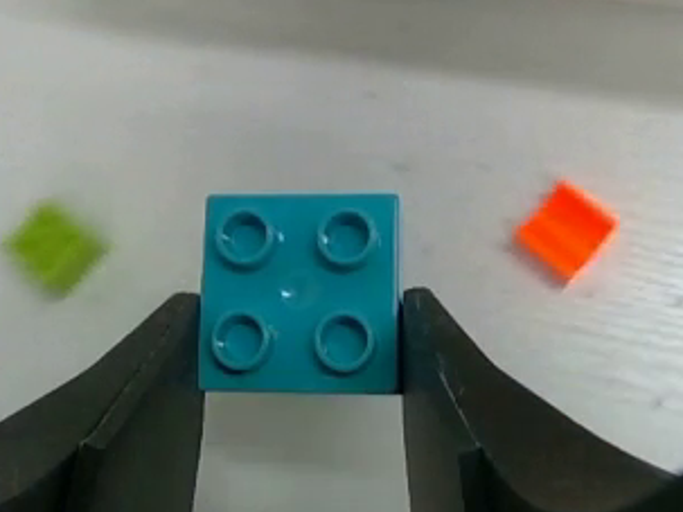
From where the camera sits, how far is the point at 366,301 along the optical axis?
0.138 metres

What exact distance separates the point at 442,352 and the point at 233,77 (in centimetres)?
13.3

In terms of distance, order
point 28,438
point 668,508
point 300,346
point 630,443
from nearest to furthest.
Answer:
point 668,508 → point 28,438 → point 300,346 → point 630,443

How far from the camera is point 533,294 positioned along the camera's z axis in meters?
0.199

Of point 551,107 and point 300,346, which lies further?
point 551,107

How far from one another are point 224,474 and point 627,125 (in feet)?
0.398

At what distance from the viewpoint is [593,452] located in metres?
0.082

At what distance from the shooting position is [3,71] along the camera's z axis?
238 millimetres

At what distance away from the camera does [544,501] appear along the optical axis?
0.063 meters

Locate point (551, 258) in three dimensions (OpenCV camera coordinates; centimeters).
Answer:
(4.6, 0.0, 19.6)

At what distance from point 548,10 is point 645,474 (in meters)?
0.162

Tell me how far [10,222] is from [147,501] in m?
0.147

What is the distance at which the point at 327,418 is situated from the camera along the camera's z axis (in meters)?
0.201

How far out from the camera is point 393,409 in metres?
0.199

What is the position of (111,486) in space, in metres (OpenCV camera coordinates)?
(-0.022, 0.021, 0.085)

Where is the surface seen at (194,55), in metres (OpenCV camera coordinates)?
(-0.038, -0.052, 0.229)

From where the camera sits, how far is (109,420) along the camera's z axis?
0.303 ft

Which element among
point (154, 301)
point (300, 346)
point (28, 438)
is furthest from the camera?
point (154, 301)

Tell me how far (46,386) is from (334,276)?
0.345 ft

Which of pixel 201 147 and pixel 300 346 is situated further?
pixel 201 147

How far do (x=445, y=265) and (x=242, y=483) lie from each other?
66mm

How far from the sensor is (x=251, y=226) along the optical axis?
5.65 inches

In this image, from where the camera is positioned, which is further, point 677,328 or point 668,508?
point 677,328
